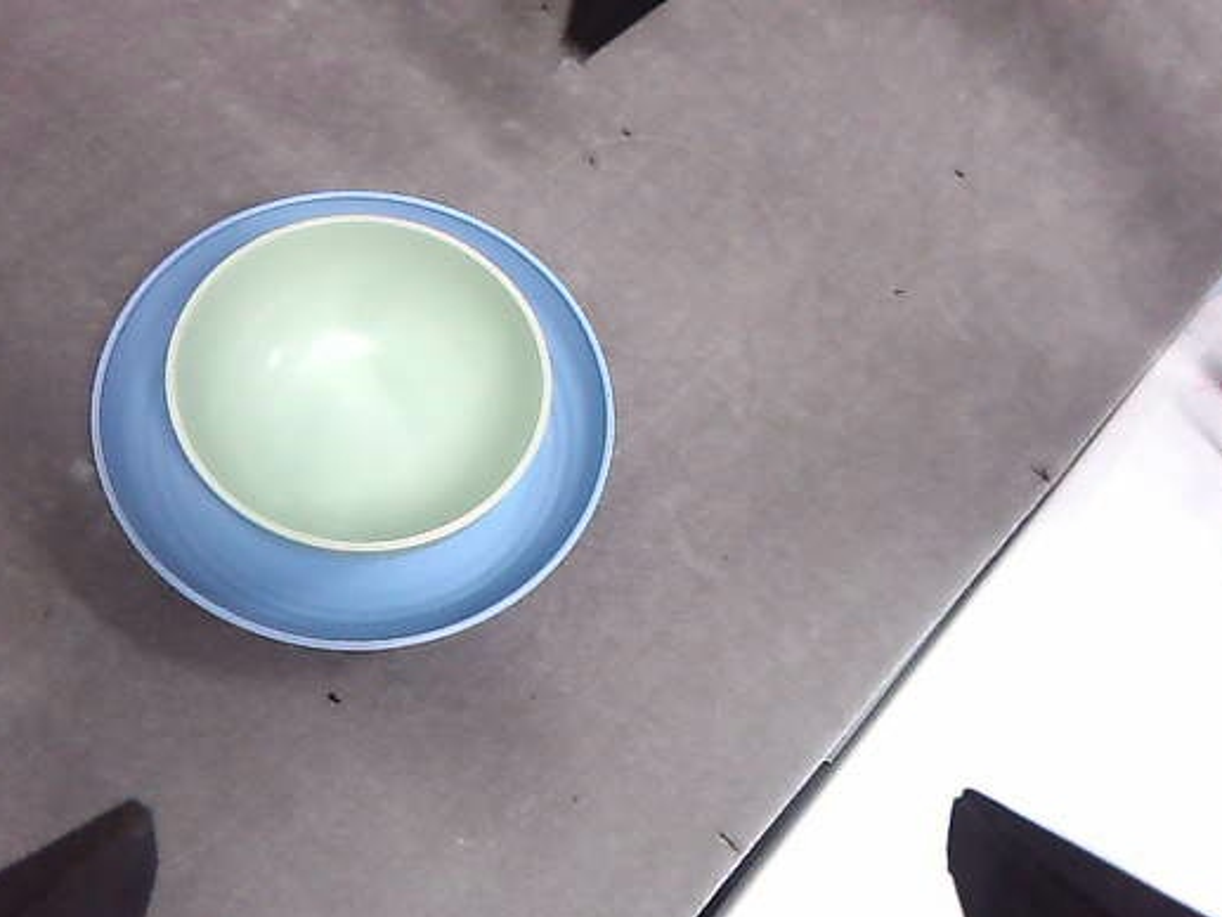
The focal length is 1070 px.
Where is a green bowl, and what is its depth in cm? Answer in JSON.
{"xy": [358, 365], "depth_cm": 45.5}
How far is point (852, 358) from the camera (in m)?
0.48
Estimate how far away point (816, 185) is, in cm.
51.2
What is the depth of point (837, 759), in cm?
42.2
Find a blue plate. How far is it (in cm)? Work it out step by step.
Position in the image: (294, 592)
Edge pixels: (93, 420), (613, 420)
Apparent size = 613 - 93 = 520 px
Real size ≈ 19.5 cm
Distance from the camera = focal length · real size / apparent size = 1070 · 19.5 / 520 = 40.1 cm
